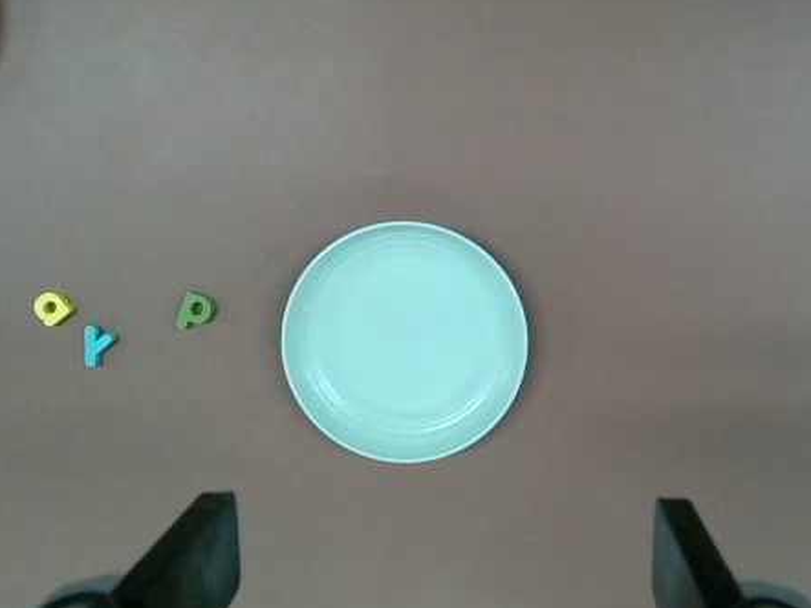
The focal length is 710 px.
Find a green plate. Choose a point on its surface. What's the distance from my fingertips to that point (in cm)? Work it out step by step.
Where the fingertips would meet: at (452, 513), depth: about 16.4 cm
Green plate: at (405, 341), depth: about 59.4 cm
Ahead = object depth - fingertip depth = 59.4 - 16.4 = 43.0 cm
Right of the fingertips: about -6.7 cm
Down from the fingertips: about 1.2 cm
Total distance = sqrt(ahead^2 + right^2 + down^2) = sqrt(43.0^2 + (-6.7)^2 + 1.2^2) = 43.5 cm
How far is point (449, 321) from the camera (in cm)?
59.2
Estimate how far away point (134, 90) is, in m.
0.57
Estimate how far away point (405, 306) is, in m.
0.59
